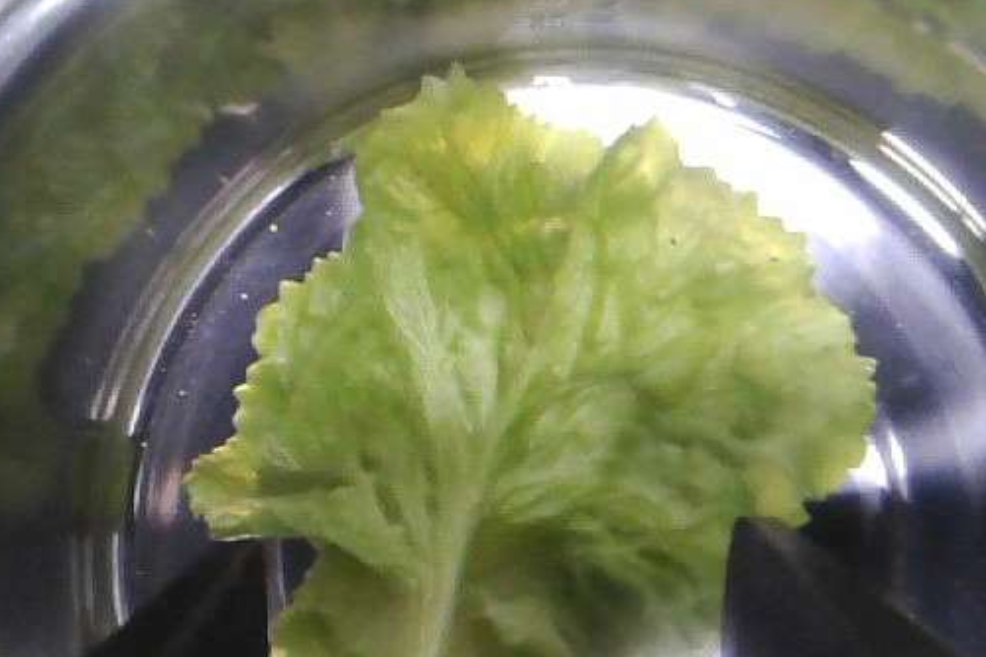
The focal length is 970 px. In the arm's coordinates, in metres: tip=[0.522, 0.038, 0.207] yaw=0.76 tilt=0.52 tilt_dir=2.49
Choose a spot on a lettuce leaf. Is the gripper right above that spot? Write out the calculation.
Lettuce leaf: pixel (534, 370)
Where the gripper would land: (497, 582)
Error right in the picture ≈ 0.005 m
Error up in the picture ≈ 0.028 m
Picture right, in the arm's axes = (cos(yaw), sin(yaw)) = (cos(0.76), sin(0.76)) = (0.725, 0.689)
Picture up, in the arm's axes = (-sin(yaw), cos(yaw)) = (-0.689, 0.725)
Move = error right × picture right + error up × picture up = 0.005 × (0.725, 0.689) + 0.028 × (-0.689, 0.725) = (-0.016, 0.024) m
Goal = tip + move = (0.522, 0.038) + (-0.016, 0.024) = (0.506, 0.062) m
Length of the move = √((-0.016)² + 0.024²) = 0.029 m
Lined up (within 0.02 m)? 0.029 ≥ 0.02, so no
